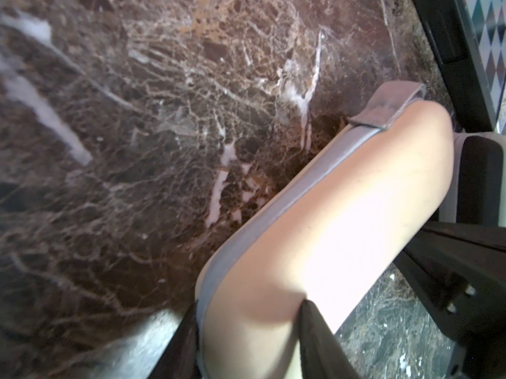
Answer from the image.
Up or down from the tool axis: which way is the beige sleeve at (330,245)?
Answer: Move the gripper up.
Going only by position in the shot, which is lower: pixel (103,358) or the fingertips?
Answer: In the shot, pixel (103,358) appears lower than the fingertips.
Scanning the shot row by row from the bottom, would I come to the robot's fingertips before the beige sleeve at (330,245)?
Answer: Yes.
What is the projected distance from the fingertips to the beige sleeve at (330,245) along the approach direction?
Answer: Estimated 1.0 centimeters.
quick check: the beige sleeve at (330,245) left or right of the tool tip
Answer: That's right.
